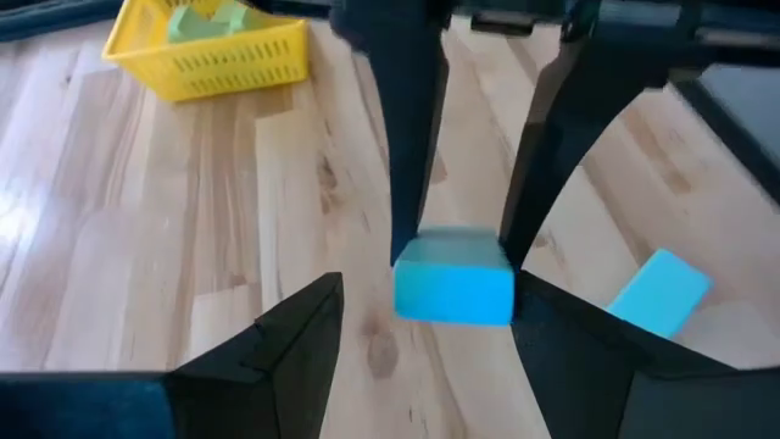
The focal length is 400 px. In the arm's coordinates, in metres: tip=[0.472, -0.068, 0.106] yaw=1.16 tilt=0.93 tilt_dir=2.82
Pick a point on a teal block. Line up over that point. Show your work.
Teal block: at (453, 268)
Going straight down, the gripper lands at: (429, 292)
Error right in the image ≈ 0.006 m
Error up in the image ≈ -0.001 m
Image right, in the arm's axes = (cos(yaw), sin(yaw)) = (cos(1.16), sin(1.16)) = (0.399, 0.917)
Image up, in the arm's axes = (-sin(yaw), cos(yaw)) = (-0.917, 0.399)
Move = error right · image right + error up · image up = 0.006 · (0.399, 0.917) + (-0.001) · (-0.917, 0.399) = (0.003, 0.005) m
Target = tip + move = (0.472, -0.068) + (0.003, 0.005) = (0.475, -0.063) m
Length of the move = √(0.003² + 0.005²) = 0.006 m
Lined up before the move (within 0.02 m)? 0.006 < 0.02, so yes
